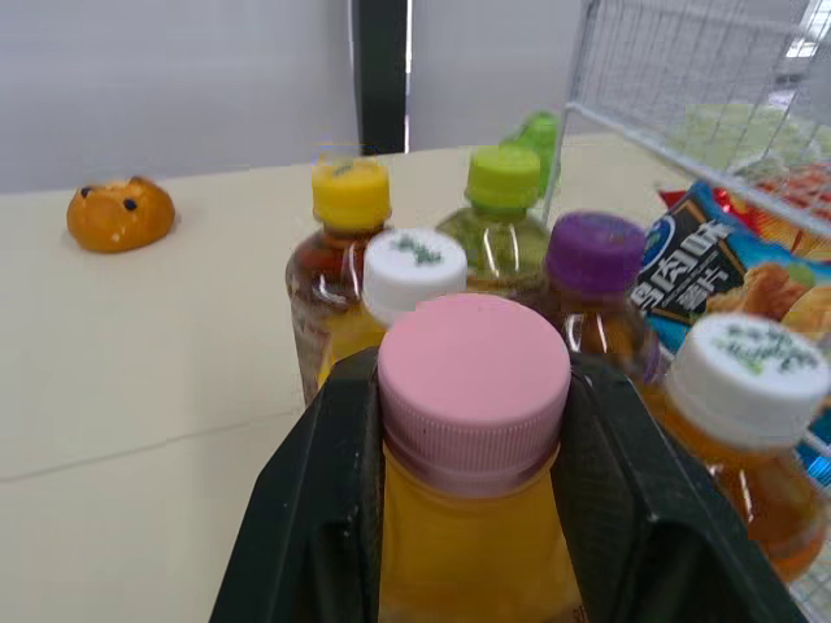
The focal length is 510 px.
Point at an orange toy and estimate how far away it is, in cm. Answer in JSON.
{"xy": [113, 217], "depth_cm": 42.6}
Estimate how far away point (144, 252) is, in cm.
44.7
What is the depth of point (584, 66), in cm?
27.3
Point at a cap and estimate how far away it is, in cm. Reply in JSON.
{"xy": [474, 373], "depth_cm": 8.1}
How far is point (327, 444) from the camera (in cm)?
6.6
